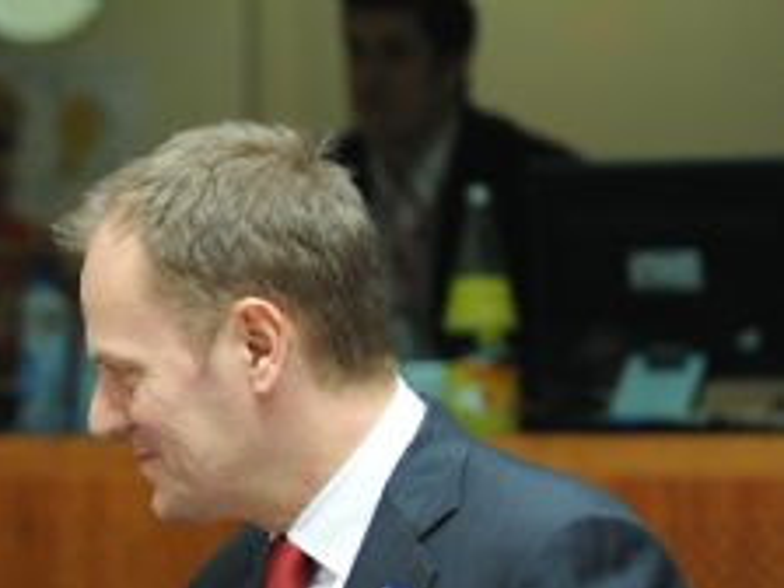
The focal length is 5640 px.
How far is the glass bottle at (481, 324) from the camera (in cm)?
736.7
